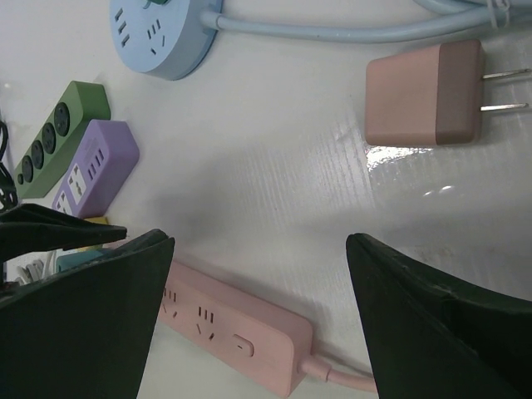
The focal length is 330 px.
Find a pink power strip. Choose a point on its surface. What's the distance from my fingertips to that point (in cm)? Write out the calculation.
Where the fingertips would meet: pixel (258, 238), depth ≈ 14.9 cm
Pink power strip: pixel (263, 340), depth ≈ 20.0 cm
Forward = object depth − fingertip depth = 20.0 − 14.9 = 5.1 cm
Right of the fingertips ≈ 0.2 cm
Down from the fingertips ≈ 6.9 cm
Total distance = √(forward² + right² + down²) = √(5.1² + 0.2² + 6.9²) = 8.6 cm
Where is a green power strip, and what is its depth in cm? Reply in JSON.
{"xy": [84, 103], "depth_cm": 32.6}
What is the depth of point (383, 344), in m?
0.105
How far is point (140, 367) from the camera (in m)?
0.116
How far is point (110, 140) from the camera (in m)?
0.299
